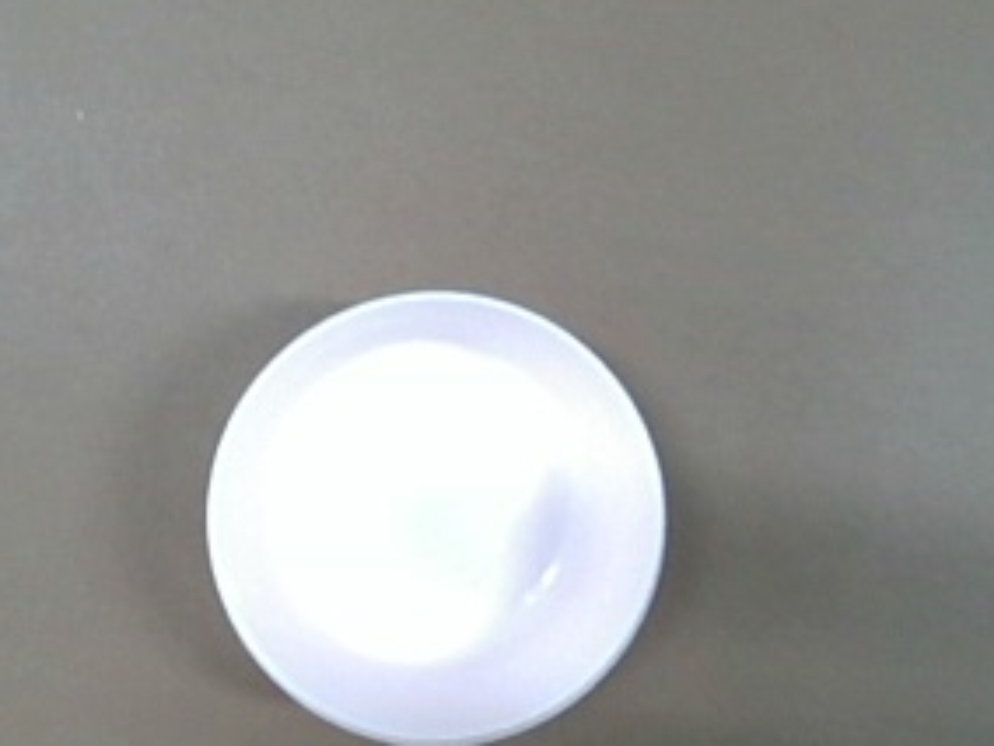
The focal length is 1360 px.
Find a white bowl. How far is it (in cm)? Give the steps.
Position in the image: (432, 509)
Edge pixels: (275, 358), (597, 680)
Span in pixels = √((597 − 275)² + (680 − 358)²) = 455 px
Real span ≈ 12.3 cm
Distance from the camera = focal length × real span / span in pixels = 1360 × 12.3 / 455 = 36.8 cm
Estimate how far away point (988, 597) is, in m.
0.39
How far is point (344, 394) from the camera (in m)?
0.39
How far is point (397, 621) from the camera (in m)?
0.39
